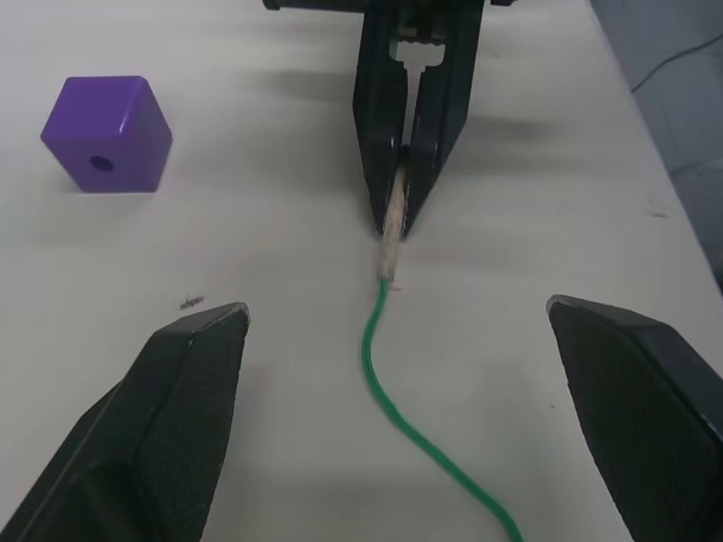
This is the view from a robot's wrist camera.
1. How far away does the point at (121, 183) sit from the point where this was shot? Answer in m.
0.158 meters
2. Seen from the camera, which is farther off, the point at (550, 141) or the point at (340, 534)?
the point at (550, 141)
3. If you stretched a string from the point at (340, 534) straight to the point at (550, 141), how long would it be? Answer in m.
0.147 meters
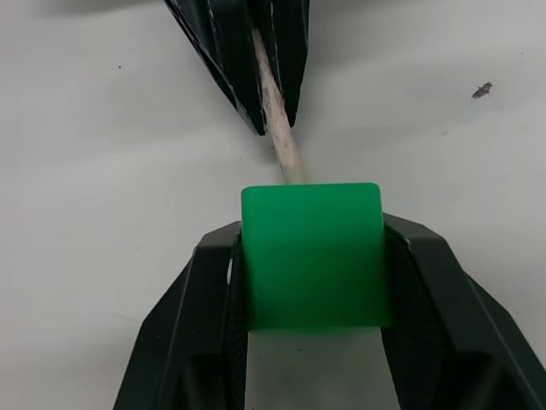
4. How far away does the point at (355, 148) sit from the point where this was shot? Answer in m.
0.111 meters
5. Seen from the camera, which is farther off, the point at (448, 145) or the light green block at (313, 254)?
the point at (448, 145)
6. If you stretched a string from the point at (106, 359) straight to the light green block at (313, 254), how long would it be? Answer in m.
0.057 meters
